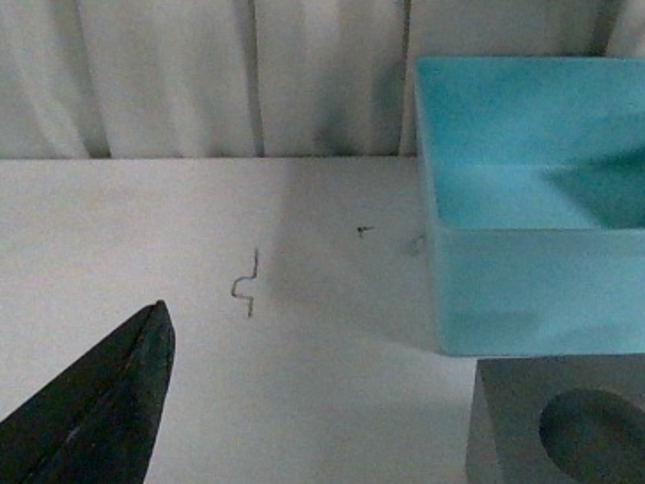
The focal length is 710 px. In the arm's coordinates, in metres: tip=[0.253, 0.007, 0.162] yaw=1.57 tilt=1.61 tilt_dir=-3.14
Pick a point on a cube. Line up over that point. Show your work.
Cube: at (592, 470)
Spot straight below the gripper: below the picture
Offset right in the picture ≈ 0.087 m
Offset up in the picture ≈ 0.121 m
Picture right, in the arm's axes = (cos(yaw), sin(yaw)) = (cos(1.57), sin(1.57)) = (0.001, 1.000)
Picture up, in the arm's axes = (-sin(yaw), cos(yaw)) = (-1.000, 0.001)
Move = offset right × picture right + offset up × picture up = 0.087 × (0.001, 1.000) + 0.121 × (-1.000, 0.001) = (-0.121, 0.087) m
Goal = tip + move = (0.253, 0.007) + (-0.121, 0.087) = (0.132, 0.094) m
Distance to move = √((-0.121)² + 0.087²) = 0.149 m
Lined up to begin with (within 0.02 m)? 0.149 ≥ 0.02, so no
